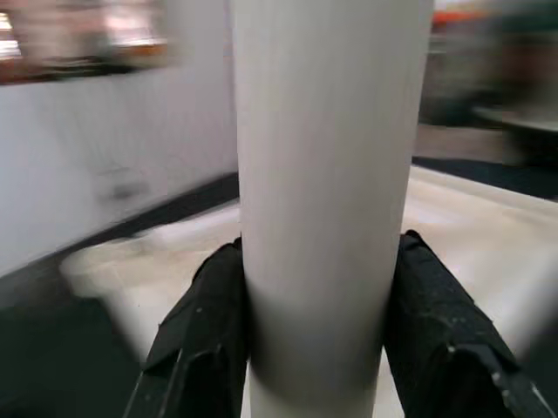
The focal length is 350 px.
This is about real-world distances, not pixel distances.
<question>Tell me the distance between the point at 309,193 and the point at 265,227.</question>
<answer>around 0.4 inches</answer>
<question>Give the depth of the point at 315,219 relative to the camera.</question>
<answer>around 2.5 inches</answer>
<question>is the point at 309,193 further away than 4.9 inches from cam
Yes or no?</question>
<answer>no</answer>
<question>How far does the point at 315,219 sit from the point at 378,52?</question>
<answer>around 1.2 inches</answer>
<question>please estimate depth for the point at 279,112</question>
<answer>around 2.4 inches</answer>
